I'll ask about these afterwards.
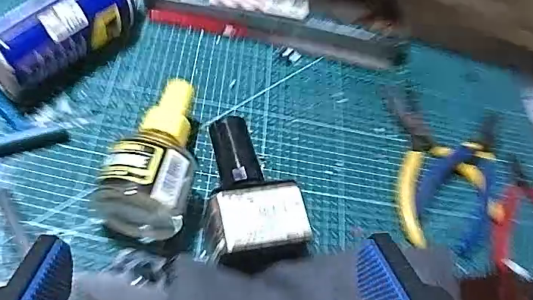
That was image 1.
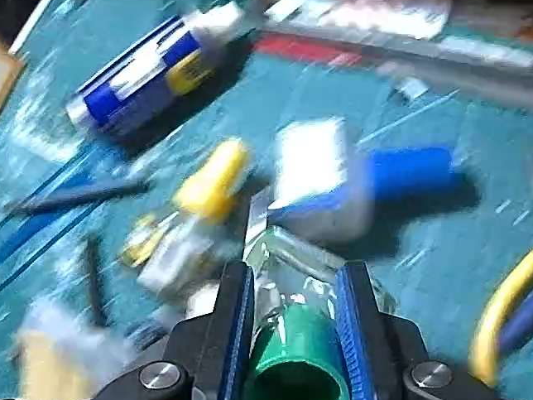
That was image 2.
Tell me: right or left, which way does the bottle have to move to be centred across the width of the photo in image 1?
right

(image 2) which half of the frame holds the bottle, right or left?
left

